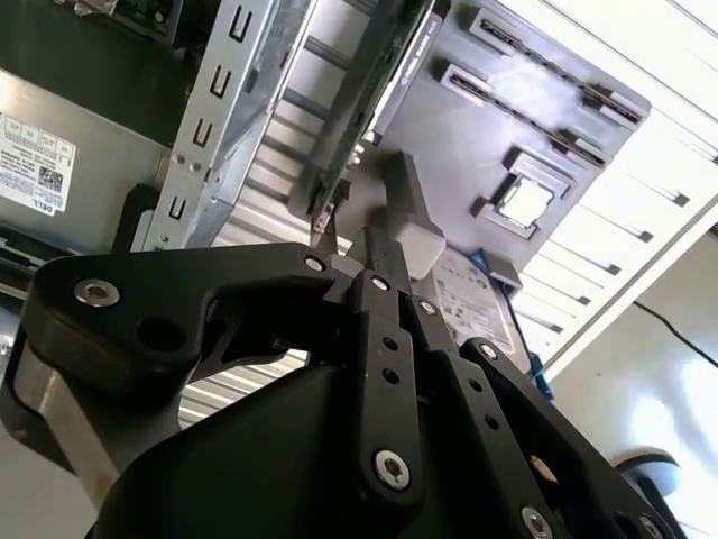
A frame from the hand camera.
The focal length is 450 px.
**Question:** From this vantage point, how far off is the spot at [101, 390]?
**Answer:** Around 6.6cm

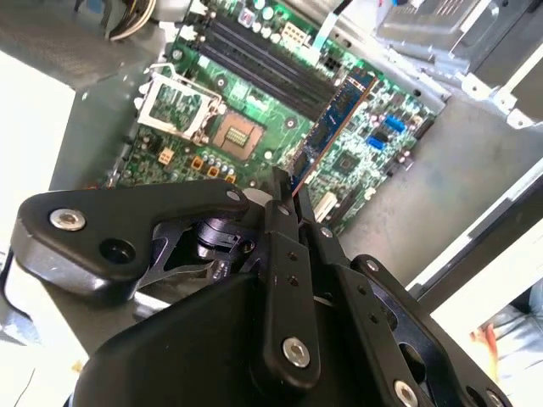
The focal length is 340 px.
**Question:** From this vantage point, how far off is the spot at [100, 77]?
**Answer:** Around 20.3cm

